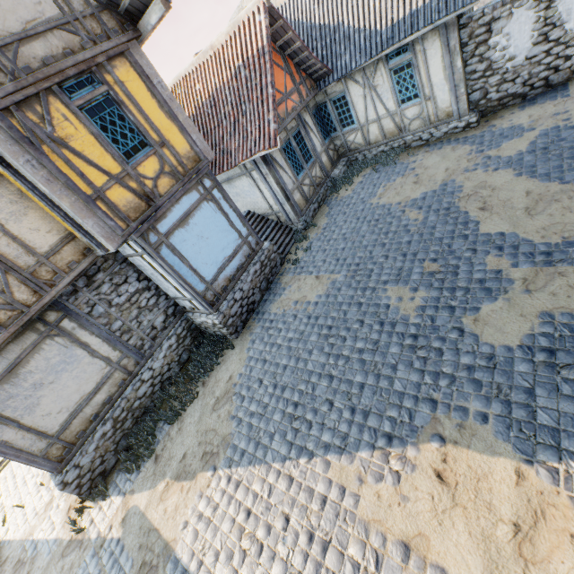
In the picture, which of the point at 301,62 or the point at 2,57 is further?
the point at 301,62

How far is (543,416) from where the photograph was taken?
397 centimetres

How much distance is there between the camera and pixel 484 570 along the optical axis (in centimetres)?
332

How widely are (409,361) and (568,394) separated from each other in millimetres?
2161

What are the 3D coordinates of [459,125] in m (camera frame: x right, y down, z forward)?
(6.08, -5.70, 10.11)

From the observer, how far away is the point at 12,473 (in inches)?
391

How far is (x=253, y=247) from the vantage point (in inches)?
374

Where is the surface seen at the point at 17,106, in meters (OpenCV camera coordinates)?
(-4.94, -3.31, 5.26)

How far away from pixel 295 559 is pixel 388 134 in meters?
13.1

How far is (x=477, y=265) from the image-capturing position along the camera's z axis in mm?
6156

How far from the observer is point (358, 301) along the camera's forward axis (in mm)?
7184

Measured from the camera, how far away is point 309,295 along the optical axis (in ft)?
27.2

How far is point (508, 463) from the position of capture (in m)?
3.83

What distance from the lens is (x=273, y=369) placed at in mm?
7082

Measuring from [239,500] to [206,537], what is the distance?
2.67ft

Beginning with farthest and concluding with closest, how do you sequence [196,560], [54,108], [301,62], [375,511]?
[301,62]
[54,108]
[196,560]
[375,511]

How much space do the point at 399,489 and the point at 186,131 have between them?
29.9 feet

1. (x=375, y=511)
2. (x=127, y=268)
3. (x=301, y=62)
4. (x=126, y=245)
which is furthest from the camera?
(x=301, y=62)

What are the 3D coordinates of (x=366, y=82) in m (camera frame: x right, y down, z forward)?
(2.90, -7.46, 10.49)

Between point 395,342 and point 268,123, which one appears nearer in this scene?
point 395,342

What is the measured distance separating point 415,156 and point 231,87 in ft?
22.6

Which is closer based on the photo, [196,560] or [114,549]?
[196,560]

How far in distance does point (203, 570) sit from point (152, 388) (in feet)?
15.4
